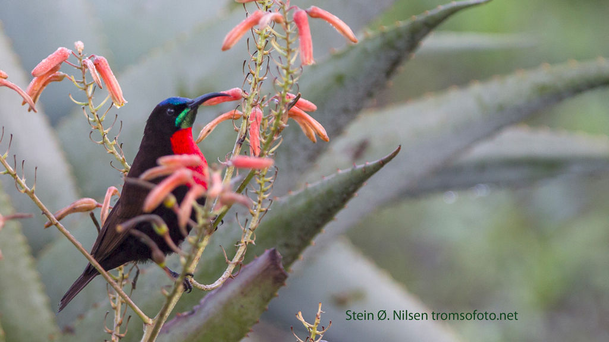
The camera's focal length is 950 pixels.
**Question:** Depth estimate for the cluster of orange blossoms at (x=257, y=117), please. Give it in inches.
**Answer:** I'd estimate 17.8 in.

**Question:** Camera-to-bird perched on stem range? Give it in inches.
**Answer:** 19.2 in.

**Question:** Can you tell if point (x=225, y=235) is more than 60 in away from the camera?
**Answer:** no

**Question:** Taking depth into account, what's the distance between the bird perched on stem at (x=132, y=195) and the cluster of orange blossoms at (x=257, y=117)? Give it in inches.
**Answer:** My estimate is 3.3 in.

**Question:** Straight-line distance, point (x=273, y=233) to point (x=273, y=241)? Give it in inches.
**Answer:** That's roughly 0.2 in.

**Question:** depth of point (x=273, y=241)
Give it in inches.
**Answer:** Somewhere near 23.8 in.

